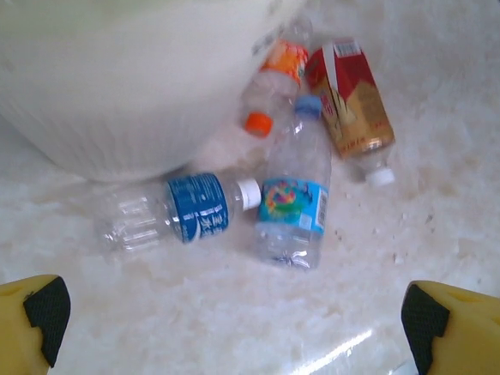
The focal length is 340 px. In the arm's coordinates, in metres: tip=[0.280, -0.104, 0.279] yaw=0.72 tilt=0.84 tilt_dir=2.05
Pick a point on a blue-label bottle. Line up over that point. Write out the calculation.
Blue-label bottle: pixel (183, 212)
Spot straight below the gripper: (164, 294)
Error right in the image ~ 0.006 m
Error up in the image ~ 0.069 m
Image right, in the arm's axes = (cos(yaw), sin(yaw)) = (cos(0.72), sin(0.72)) = (0.752, 0.659)
Image up, in the arm's axes = (-sin(yaw), cos(yaw)) = (-0.659, 0.752)
Move = error right * image right + error up * image up = 0.006 * (0.752, 0.659) + 0.069 * (-0.659, 0.752) = (-0.041, 0.056) m
Goal = tip + move = (0.280, -0.104) + (-0.041, 0.056) = (0.239, -0.048) m
Length of the move = sqrt((-0.041)**2 + 0.056**2) = 0.069 m
Lined up to begin with (within 0.02 m)? 0.069 >= 0.02, so no
